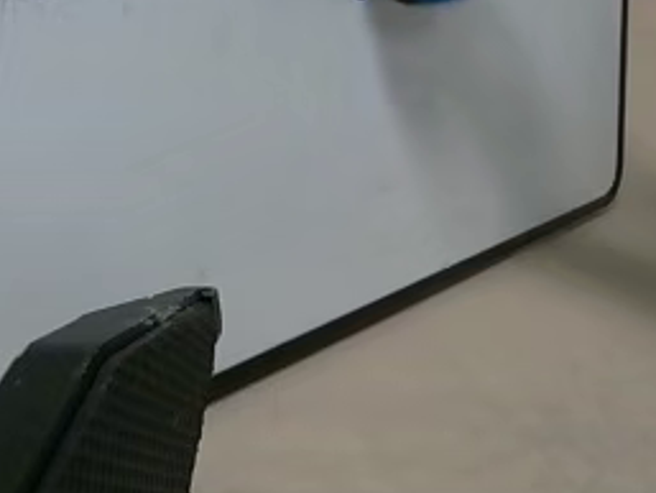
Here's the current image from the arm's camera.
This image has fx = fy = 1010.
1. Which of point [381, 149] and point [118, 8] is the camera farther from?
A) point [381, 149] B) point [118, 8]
A) point [381, 149]
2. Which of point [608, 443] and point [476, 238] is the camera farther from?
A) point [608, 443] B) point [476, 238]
B) point [476, 238]
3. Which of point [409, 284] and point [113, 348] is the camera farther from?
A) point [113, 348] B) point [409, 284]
B) point [409, 284]
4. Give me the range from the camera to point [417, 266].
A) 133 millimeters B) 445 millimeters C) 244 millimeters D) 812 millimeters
C) 244 millimeters
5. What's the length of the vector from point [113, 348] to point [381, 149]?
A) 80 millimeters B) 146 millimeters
B) 146 millimeters
